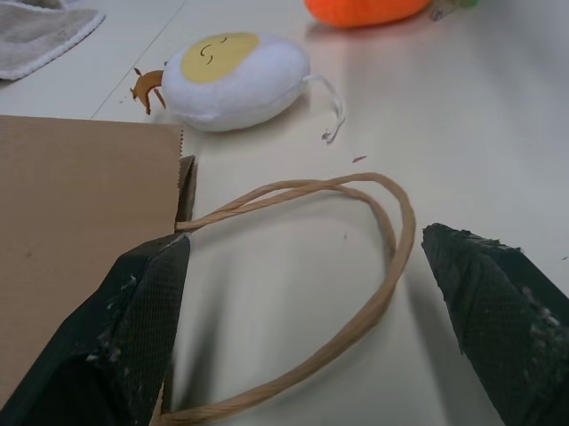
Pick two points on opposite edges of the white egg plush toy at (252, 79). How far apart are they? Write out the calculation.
True span ≈ 5.4 cm
Endpoints: (249, 125), (257, 33)
Span in the image = √((257 - 249)² + (125 - 33)²) = 92 px
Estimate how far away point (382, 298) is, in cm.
11.8
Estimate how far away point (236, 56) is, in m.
0.190
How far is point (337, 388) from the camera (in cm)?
10.7
